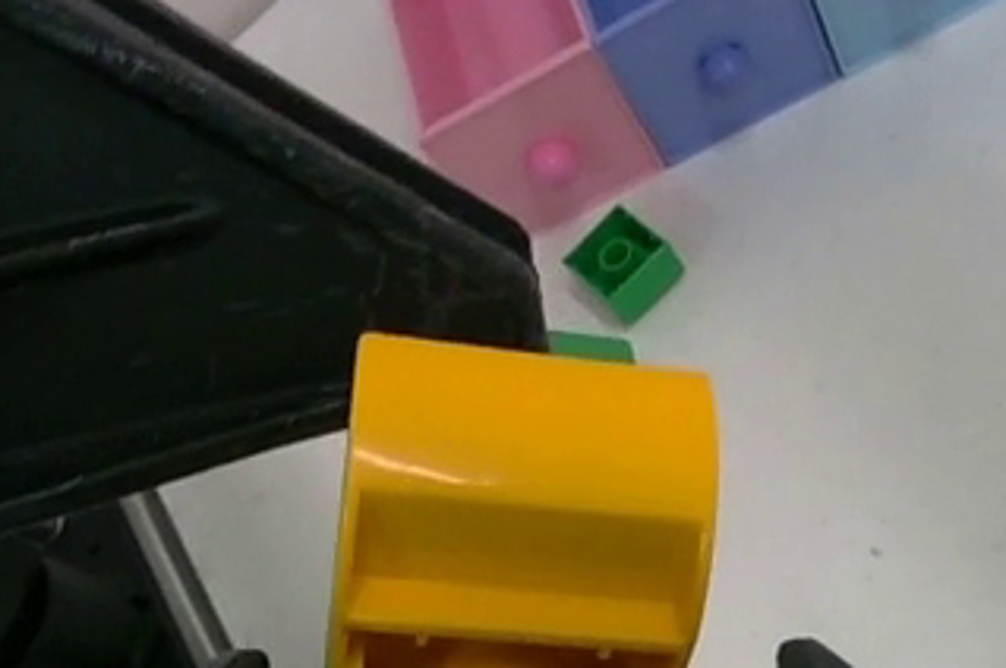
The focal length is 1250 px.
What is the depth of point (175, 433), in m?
0.129
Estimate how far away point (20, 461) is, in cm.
12.6
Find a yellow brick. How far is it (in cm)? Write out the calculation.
Position in the image: (515, 584)
Opposite edges: (334, 593), (698, 628)
Size in the image = sqrt((698 - 334)**2 + (628 - 593)**2) = 366 px
Physical size ~ 3.2 cm
Depth = focal length * physical size / size in the image = 1250 * 3.2 / 366 = 10.9 cm
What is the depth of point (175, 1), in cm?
64.3
